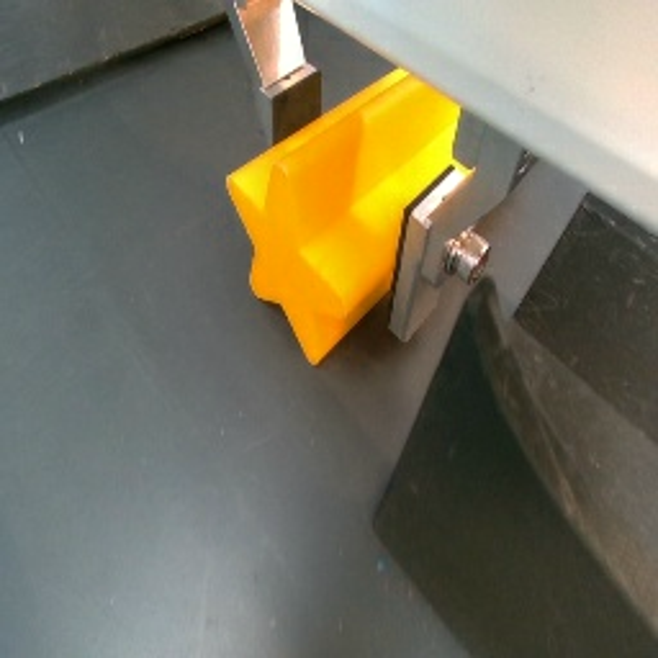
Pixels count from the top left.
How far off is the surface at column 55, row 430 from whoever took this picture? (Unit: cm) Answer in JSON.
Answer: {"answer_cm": 12.1}
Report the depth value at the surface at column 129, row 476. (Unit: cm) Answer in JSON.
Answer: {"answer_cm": 11.6}
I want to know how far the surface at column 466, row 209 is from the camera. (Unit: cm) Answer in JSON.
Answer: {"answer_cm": 10.5}
